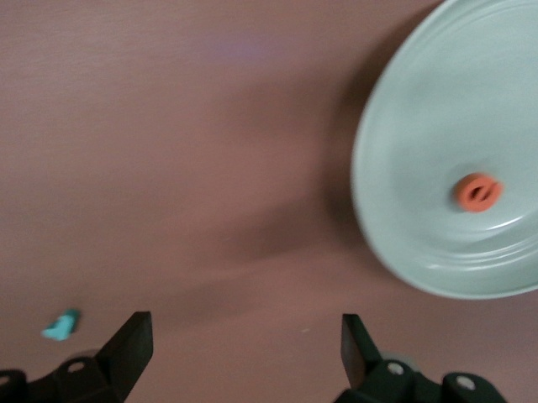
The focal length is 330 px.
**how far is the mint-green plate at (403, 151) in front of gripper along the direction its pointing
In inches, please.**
1.8 inches

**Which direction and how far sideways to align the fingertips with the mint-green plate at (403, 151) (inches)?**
3.7 inches to the right

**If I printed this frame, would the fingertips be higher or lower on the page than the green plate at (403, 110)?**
lower

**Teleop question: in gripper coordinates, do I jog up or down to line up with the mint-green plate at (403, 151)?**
up

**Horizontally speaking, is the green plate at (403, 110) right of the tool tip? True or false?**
true

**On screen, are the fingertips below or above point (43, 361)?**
above

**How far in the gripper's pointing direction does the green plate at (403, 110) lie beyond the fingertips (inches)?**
1.5 inches

